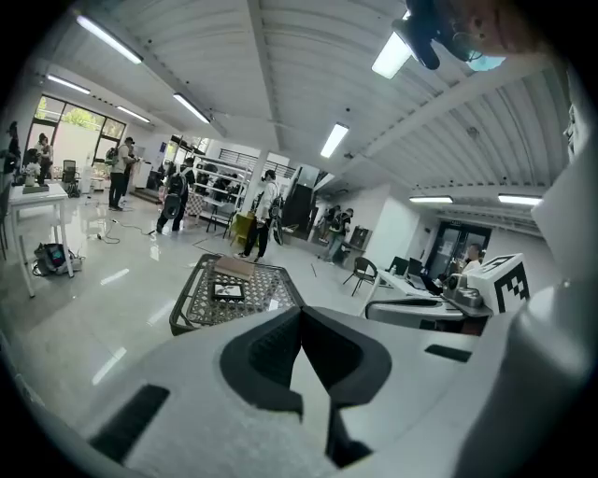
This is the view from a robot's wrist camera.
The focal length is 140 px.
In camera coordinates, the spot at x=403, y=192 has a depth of 3.35 m.
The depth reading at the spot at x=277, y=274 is 0.99 m.
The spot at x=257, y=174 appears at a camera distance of 3.94 m.
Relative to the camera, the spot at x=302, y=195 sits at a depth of 5.39 m.
